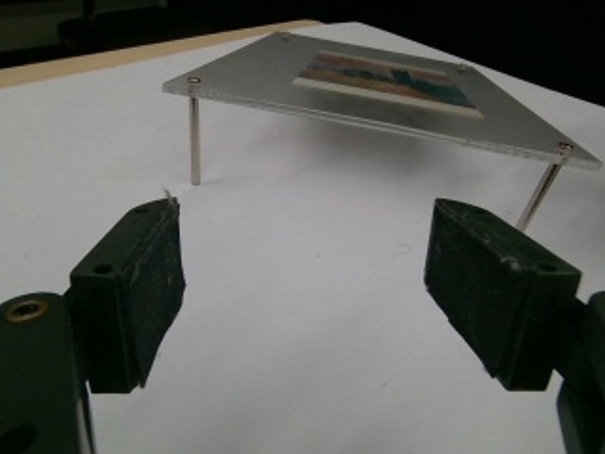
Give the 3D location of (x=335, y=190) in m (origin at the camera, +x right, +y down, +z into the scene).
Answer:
(0.023, -0.026, 0.298)

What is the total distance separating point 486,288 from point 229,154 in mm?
261

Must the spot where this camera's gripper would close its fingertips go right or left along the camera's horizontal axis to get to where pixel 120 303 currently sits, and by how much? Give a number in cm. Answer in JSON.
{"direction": "left", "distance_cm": 3.0}

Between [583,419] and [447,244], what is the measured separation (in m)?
0.041

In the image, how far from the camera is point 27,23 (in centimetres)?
138.6

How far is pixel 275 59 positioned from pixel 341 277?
21.0 cm

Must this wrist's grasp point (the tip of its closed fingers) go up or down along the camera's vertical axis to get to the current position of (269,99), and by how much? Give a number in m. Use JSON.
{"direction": "up", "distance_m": 0.070}

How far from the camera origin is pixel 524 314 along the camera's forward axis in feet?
0.245

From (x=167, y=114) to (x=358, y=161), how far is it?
17.1 centimetres

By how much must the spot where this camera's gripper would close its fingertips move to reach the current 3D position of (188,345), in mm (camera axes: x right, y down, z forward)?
(-52, 60, 81)

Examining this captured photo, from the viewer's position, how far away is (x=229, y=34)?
1.962 feet

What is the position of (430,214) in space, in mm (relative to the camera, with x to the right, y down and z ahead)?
(88, -8, 289)

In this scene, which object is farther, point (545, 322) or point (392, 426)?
point (392, 426)

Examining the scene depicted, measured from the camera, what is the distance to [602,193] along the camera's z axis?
0.338 metres

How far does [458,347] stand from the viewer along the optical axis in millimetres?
208

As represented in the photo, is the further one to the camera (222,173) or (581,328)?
(222,173)

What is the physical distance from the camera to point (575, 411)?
0.068 meters

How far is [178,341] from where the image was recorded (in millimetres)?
190

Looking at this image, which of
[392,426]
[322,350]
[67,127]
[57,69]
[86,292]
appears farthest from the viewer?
[57,69]

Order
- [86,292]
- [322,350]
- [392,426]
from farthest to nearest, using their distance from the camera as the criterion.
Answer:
[322,350] → [392,426] → [86,292]

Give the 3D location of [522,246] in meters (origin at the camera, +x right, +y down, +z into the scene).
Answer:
(0.042, 0.004, 0.081)

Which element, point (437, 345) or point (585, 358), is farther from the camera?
point (437, 345)

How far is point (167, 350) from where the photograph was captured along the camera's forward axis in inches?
7.29

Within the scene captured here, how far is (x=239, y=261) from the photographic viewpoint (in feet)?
0.766

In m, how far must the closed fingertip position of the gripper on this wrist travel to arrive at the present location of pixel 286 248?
0.140

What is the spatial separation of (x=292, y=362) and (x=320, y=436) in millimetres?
35

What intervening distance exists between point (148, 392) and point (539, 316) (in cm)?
15.3
